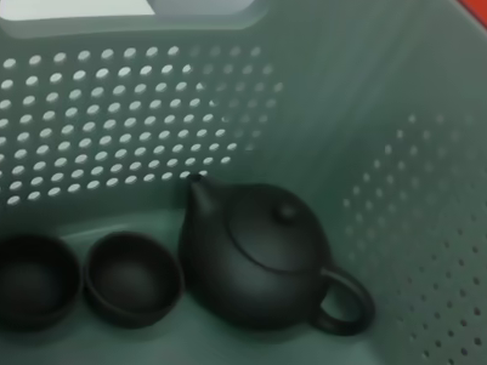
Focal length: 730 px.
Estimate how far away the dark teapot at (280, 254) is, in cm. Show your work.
Actual span ≈ 7.0 cm
Edges: (270, 328), (289, 192)
Span in pixels = √((289 − 270)² + (328 − 192)²) = 137 px
Distance from the camera = focal length × actual span ÷ span in pixels = 730 × 7.0 ÷ 137 = 37.3 cm
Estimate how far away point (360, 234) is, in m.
0.384
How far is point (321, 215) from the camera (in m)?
0.410
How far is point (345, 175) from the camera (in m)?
0.382
